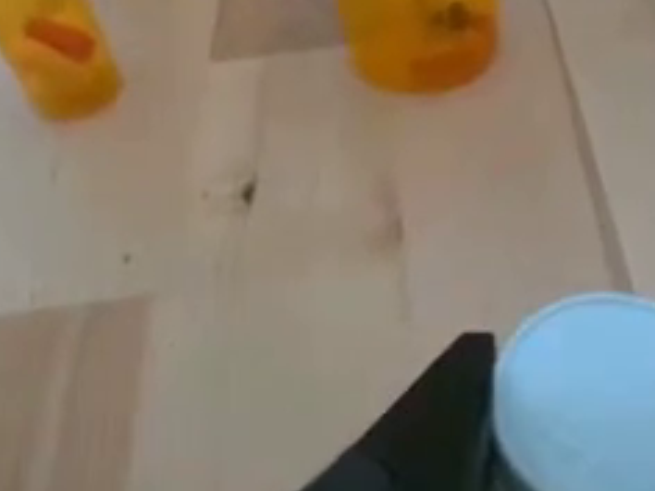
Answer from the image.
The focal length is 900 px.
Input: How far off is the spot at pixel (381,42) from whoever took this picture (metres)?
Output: 0.216 m
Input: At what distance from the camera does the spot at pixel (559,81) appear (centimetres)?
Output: 21.8 cm
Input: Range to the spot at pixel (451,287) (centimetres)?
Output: 18.4 cm
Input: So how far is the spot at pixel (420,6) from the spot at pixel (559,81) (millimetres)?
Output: 41 mm
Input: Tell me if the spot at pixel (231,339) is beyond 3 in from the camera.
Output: yes
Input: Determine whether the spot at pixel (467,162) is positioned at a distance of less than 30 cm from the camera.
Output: yes
